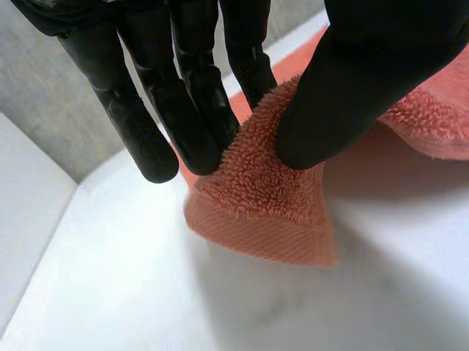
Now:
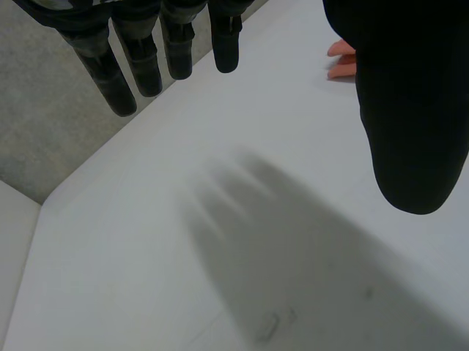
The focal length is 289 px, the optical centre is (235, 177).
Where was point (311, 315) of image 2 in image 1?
[317, 304]
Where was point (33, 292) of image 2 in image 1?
[54, 257]
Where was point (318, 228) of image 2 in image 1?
[339, 218]
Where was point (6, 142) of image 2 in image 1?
[58, 121]
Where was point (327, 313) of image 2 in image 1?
[336, 303]
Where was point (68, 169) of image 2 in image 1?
[107, 153]
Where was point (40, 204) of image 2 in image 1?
[77, 183]
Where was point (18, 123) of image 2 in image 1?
[70, 105]
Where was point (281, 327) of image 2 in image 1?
[281, 313]
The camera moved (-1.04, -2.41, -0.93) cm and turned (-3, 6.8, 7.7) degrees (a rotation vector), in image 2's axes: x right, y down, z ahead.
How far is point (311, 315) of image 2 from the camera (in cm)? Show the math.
Match in image 1: (317, 304)
Lens distortion: small
Without the rotation = (317, 304) rotated by (3, -6.8, -7.7) degrees = (294, 274)
Disparity in y = 274 - 315 = -41 px
Pixels from centre = 274 - 177 = 97 px
Depth = (focal length · move down - pixels from centre · move ahead) / disparity = (289 · (-2.41) - 97 · (-0.93)) / (-41) = (-696.49 - (-90.21)) / (-41) = -606.28 / (-41) = 14.8 cm
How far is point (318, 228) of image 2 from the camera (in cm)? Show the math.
Match in image 1: (339, 218)
Lens distortion: small
Without the rotation = (339, 218) rotated by (3, -6.8, -7.7) degrees = (305, 190)
Disparity in y = 190 - 228 = -38 px
Pixels from centre = 190 - 177 = 13 px
Depth = (focal length · move down - pixels from centre · move ahead) / disparity = (289 · (-2.41) - 13 · (-0.93)) / (-38) = (-696.49 - (-12.09)) / (-38) = -684.4 / (-38) = 18.0 cm
